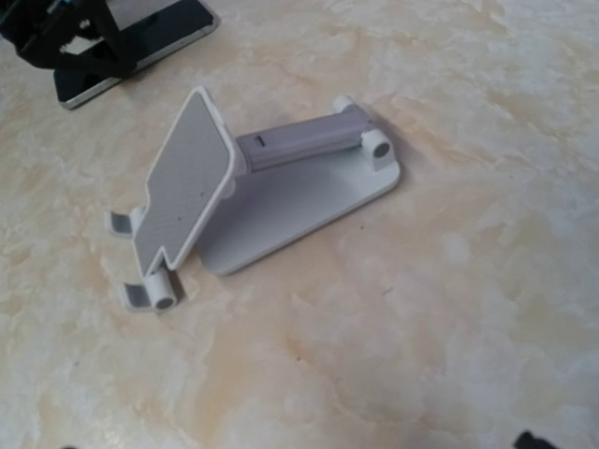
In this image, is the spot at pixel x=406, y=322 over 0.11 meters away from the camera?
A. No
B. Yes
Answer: B
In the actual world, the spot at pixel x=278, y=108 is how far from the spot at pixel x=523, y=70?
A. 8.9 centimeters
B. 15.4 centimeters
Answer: B
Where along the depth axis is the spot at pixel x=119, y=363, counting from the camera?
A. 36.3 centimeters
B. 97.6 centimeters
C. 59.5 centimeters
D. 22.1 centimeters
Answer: D
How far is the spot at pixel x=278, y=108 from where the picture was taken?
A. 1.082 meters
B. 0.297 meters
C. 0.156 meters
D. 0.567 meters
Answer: B
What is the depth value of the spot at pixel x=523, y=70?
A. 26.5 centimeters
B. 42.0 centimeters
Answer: A
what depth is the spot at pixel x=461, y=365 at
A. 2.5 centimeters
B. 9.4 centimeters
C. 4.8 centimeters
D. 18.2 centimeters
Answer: D
